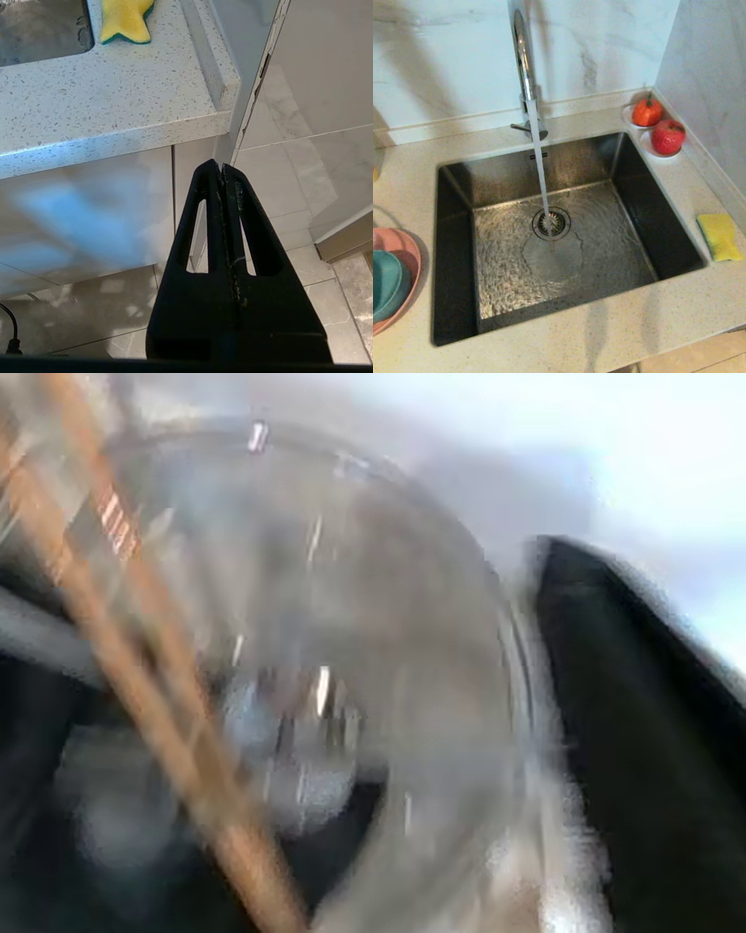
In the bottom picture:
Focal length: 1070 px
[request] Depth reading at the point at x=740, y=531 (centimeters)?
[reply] 33.1cm
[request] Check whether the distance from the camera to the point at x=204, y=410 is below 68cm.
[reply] yep
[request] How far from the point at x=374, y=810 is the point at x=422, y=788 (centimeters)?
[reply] 1.7cm
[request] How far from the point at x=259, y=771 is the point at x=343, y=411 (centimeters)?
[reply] 12.1cm
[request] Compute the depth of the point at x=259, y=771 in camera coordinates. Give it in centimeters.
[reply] 34.2cm
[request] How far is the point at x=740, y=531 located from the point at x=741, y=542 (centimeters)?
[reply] 0.4cm
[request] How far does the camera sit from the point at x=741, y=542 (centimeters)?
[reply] 33.4cm
